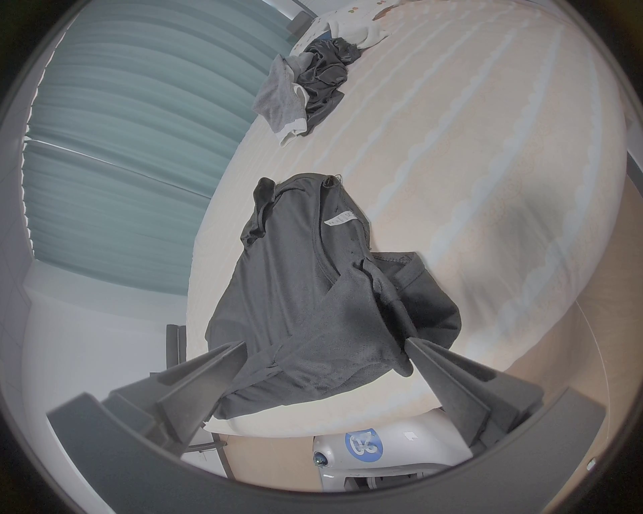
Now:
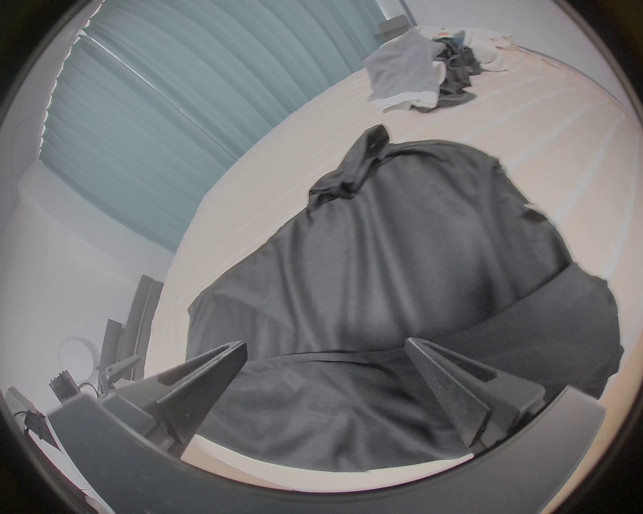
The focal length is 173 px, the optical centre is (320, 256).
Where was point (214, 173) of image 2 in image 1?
[197, 217]
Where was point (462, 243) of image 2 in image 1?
[306, 257]
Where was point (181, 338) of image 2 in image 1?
hidden
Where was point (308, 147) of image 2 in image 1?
[246, 189]
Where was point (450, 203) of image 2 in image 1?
[302, 228]
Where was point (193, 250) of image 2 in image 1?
[198, 292]
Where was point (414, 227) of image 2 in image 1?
[286, 251]
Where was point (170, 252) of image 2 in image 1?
[183, 296]
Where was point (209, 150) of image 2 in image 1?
[184, 199]
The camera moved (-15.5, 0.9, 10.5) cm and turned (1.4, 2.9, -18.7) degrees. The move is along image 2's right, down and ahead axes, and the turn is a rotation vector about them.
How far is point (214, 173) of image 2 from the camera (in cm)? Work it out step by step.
Same point in image 1: (197, 217)
Lens distortion: too large to triangulate
Estimated depth: about 140.1 cm
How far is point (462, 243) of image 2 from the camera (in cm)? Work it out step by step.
Same point in image 1: (306, 257)
Lens distortion: too large to triangulate
Estimated depth: about 12.6 cm
